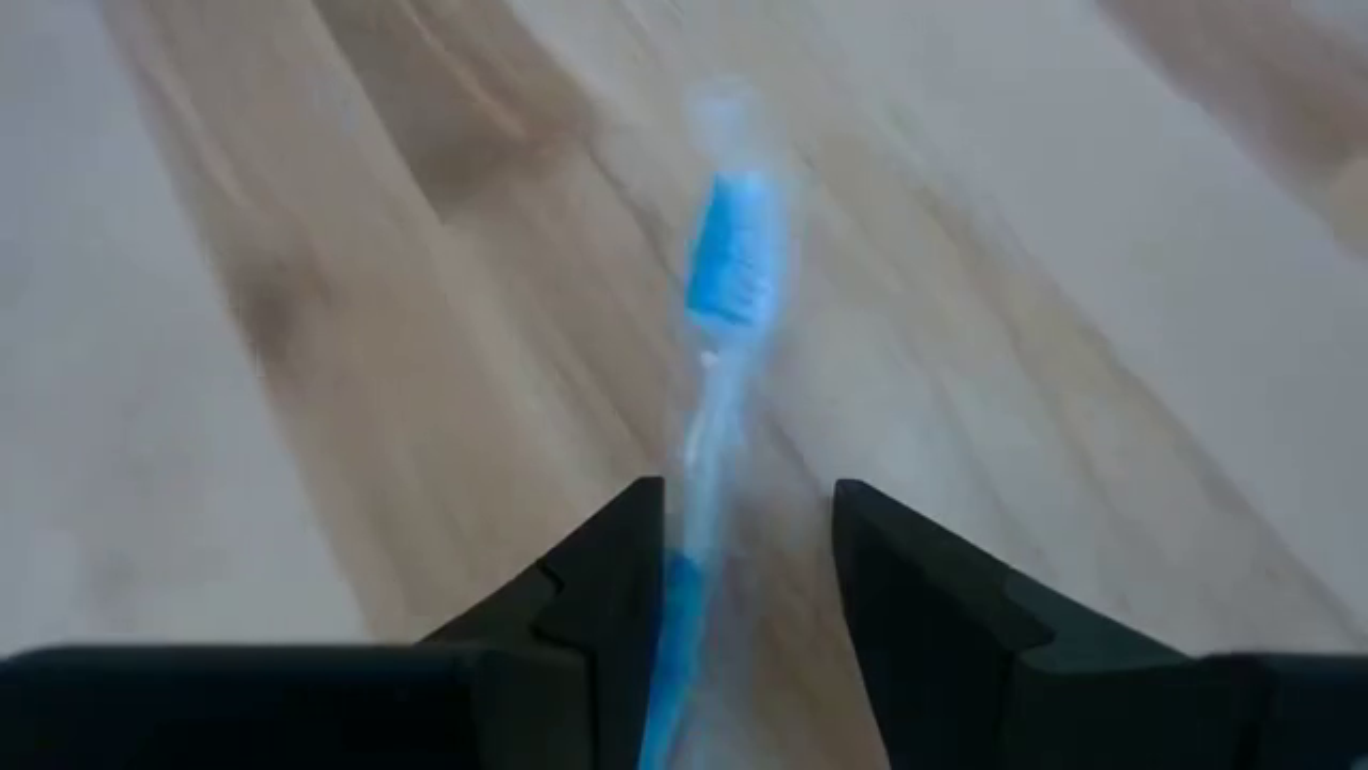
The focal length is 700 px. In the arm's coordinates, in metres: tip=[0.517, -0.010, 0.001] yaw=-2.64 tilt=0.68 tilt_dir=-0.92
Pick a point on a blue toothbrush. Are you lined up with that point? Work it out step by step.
Blue toothbrush: pixel (717, 407)
Spot straight below the gripper: (751, 511)
Error right in the picture ≈ -0.006 m
Error up in the picture ≈ 0.018 m
Picture right, in the arm's axes = (cos(yaw), sin(yaw)) = (cos(-2.64), sin(-2.64)) = (-0.877, -0.481)
Picture up, in the arm's axes = (-sin(yaw), cos(yaw)) = (0.481, -0.877)
Move = error right * picture right + error up * picture up = -0.006 * (-0.877, -0.481) + 0.018 * (0.481, -0.877) = (0.014, -0.013) m
Goal = tip + move = (0.517, -0.010) + (0.014, -0.013) = (0.531, -0.023) m
Distance to move = sqrt(0.014^2 + (-0.013)^2) = 0.019 m
Lined up (within 0.02 m)? 0.019 < 0.02, so yes
